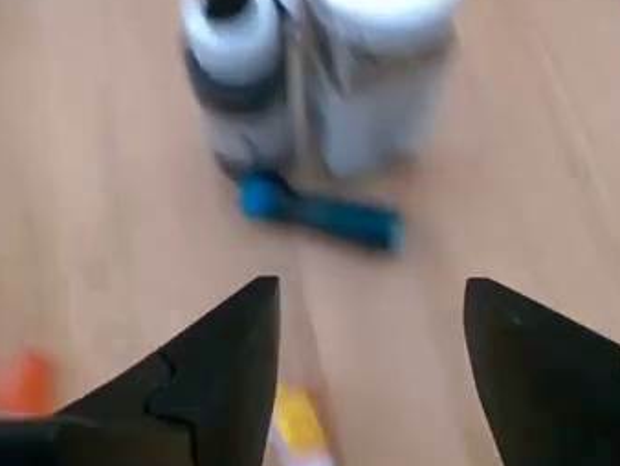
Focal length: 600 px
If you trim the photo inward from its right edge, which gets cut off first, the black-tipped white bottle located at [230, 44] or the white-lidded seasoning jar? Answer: the white-lidded seasoning jar
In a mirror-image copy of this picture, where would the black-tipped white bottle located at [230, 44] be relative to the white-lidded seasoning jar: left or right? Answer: right
